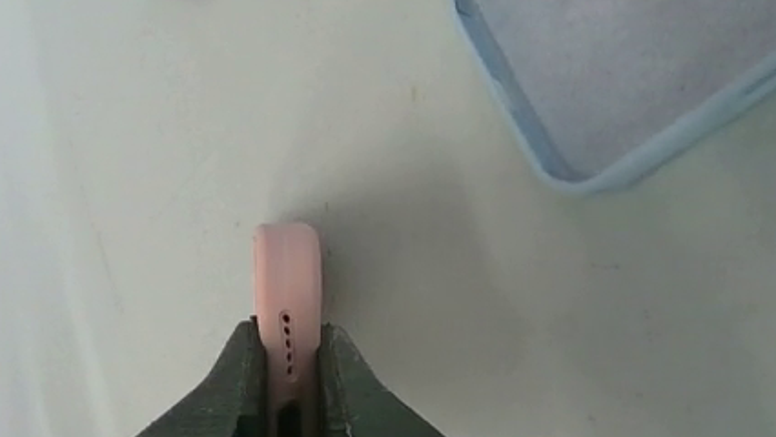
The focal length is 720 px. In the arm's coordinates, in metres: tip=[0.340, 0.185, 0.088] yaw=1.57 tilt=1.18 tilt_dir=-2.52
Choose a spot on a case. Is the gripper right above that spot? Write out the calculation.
Case: pixel (676, 24)
Going straight down, the gripper lands at: (515, 320)
Gap right in the picture ≈ 0.042 m
Gap up in the picture ≈ 0.068 m
Picture right, in the arm's axes = (cos(yaw), sin(yaw)) = (cos(1.57), sin(1.57)) = (0.001, 1.000)
Picture up, in the arm's axes = (-sin(yaw), cos(yaw)) = (-1.000, 0.001)
Move = gap right · picture right + gap up · picture up = 0.042 · (0.001, 1.000) + 0.068 · (-1.000, 0.001) = (-0.068, 0.042) m
Goal = tip + move = (0.340, 0.185) + (-0.068, 0.042) = (0.272, 0.227) m
Length of the move = √((-0.068)² + 0.042²) = 0.080 m
Lined up (within 0.02 m)? 0.080 ≥ 0.02, so no
